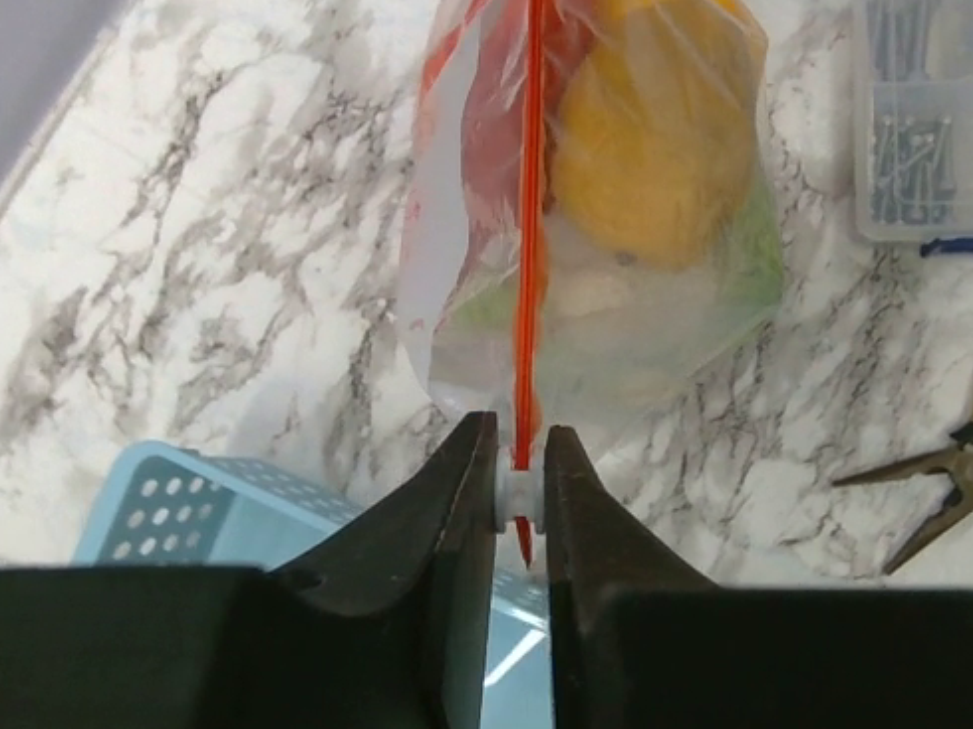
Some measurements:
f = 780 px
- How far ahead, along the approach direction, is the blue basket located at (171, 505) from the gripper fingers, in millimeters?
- 92 mm.
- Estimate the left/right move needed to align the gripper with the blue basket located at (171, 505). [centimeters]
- 16.8 cm left.
